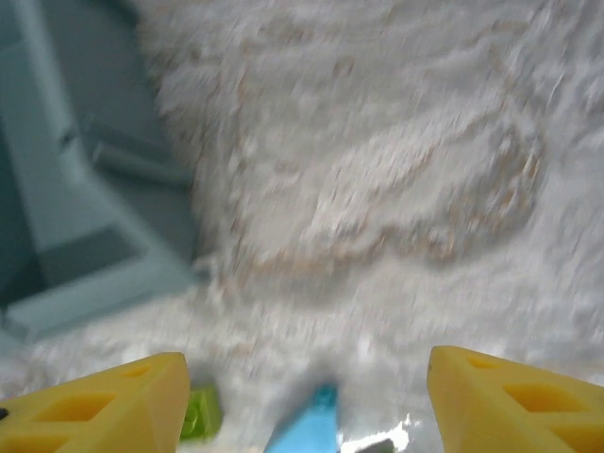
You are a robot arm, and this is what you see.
Query: Give the depth of the point at (410, 90) relative to the camera.
Result: Roughly 24.9 cm
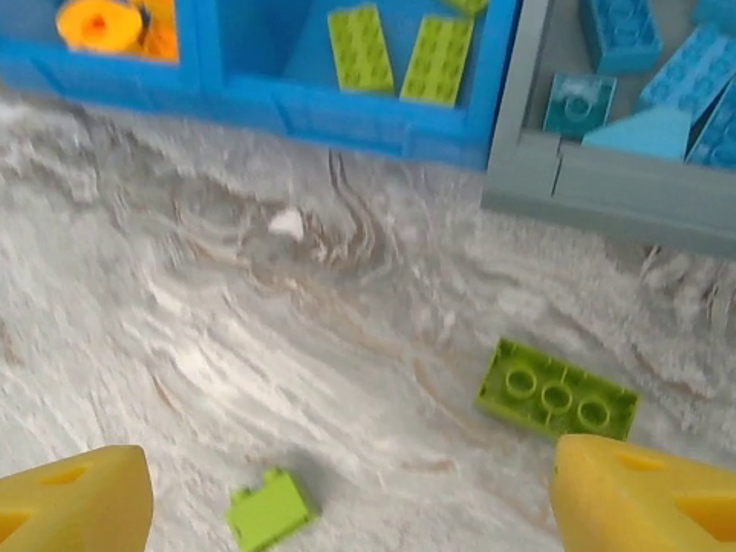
Query: Give the depth of the point at (597, 5) relative to the camera.
Result: Roughly 35.2 cm
